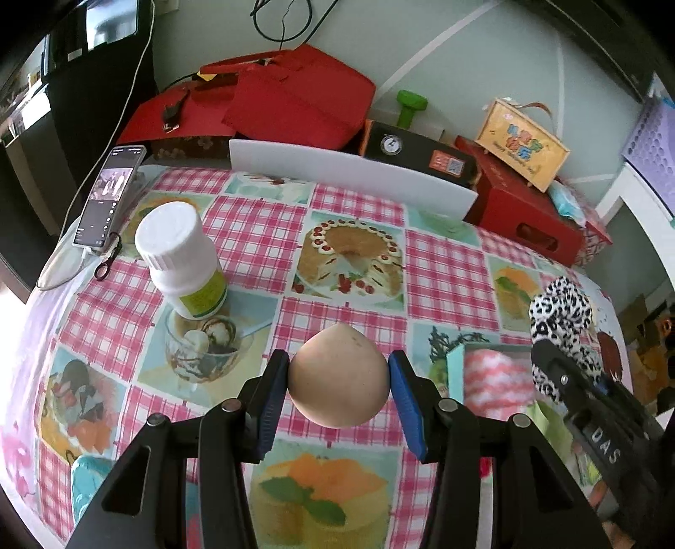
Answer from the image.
Q: In this photo, does pixel <222, 199> lie less than 50 centimeters from the point the shot was taken from? Answer in JSON.
A: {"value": true}
Q: I need the actual distance from pixel <149, 463> to pixel <252, 284>, not the on-screen one. (in centimeters) Answer in JSON.
A: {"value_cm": 20.4}
Q: camera to pixel <452, 473> distance pls
(in centimeters) Answer in JSON.
A: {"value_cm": 4.6}
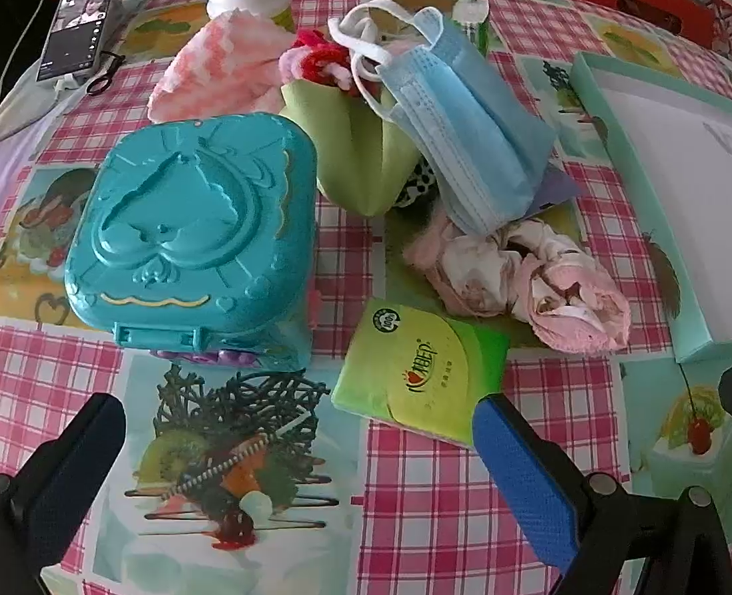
Q: In this photo, does pixel <490, 480> lie less than 7.9 centimeters from the point the shot was taken from? Answer in JSON.
A: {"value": false}
Q: I need the actual distance from pixel <634, 324> to pixel <67, 282>, not the on-screen one. (in centimeters) Answer in JSON.
A: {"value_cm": 24.6}
Q: camera to pixel <557, 107> distance pls
(in centimeters) Answer in JSON.
A: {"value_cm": 24.8}
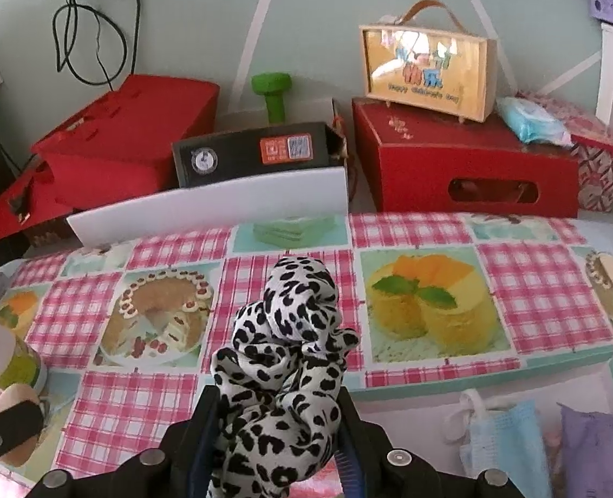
Q: In this photo, does pixel <18, 210> lie less than 20 centimeters from the point the shot was taken from? Answer in JSON.
A: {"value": false}
Q: I need the actual distance from pixel <56, 202> to pixel <162, 214>, not the on-screen one. (in centimeters) Answer in JSON.
A: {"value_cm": 19.6}
Q: camera to pixel <94, 430> distance pls
(in centimeters) Answer in JSON.
A: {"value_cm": 19.0}
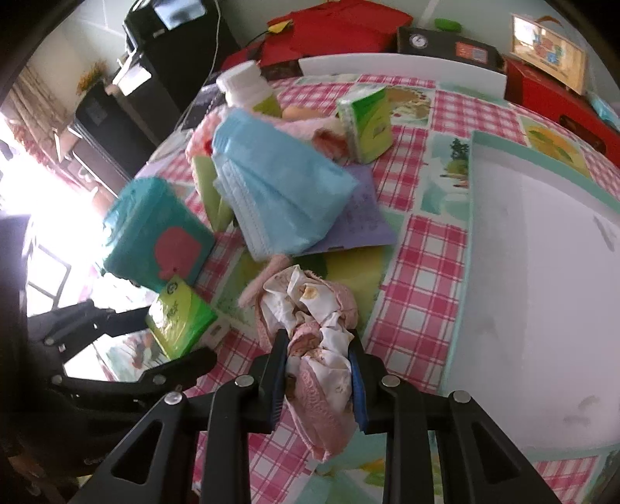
Q: In this photo, does pixel <187, 302> lie less than 30 centimeters from the point the shot was taken from? Answer in JSON.
A: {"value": true}
Q: I need the actual distance from pixel <390, 424> to pixel <188, 145>, not the on-screen one. (in centimeters) Answer in JSON.
A: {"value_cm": 29.0}
Q: camera to pixel <452, 207> distance pls
(in centimeters) Answer in JSON.
A: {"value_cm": 14.9}
